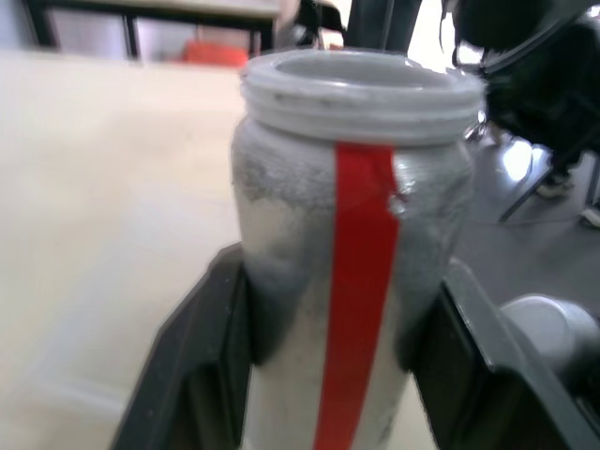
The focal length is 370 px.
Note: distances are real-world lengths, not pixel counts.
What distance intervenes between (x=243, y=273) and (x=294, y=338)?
16 mm

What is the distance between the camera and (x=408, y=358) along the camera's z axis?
0.075m

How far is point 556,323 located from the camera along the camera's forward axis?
14.17 inches

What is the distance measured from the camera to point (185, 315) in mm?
65

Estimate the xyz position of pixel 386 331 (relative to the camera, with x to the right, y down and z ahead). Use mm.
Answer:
(16, 19, 67)

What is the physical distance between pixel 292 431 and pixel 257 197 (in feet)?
0.178

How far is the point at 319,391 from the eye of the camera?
7.4 cm

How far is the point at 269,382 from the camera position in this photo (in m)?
0.079

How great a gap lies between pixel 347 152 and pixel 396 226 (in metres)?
0.014

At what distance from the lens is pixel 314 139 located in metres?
0.058

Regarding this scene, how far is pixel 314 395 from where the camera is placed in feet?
0.244

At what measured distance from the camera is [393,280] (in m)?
0.062

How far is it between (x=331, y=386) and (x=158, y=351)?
1.30 inches

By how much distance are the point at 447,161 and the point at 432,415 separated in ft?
0.159

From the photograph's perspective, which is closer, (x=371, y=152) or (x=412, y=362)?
(x=371, y=152)

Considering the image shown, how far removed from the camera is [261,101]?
0.193 ft

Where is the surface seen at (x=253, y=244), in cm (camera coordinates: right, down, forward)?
(-0.8, 0.3, 6.7)

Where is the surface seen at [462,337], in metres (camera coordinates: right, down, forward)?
(0.027, 0.018, 0.062)

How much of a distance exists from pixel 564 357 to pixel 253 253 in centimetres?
39.0
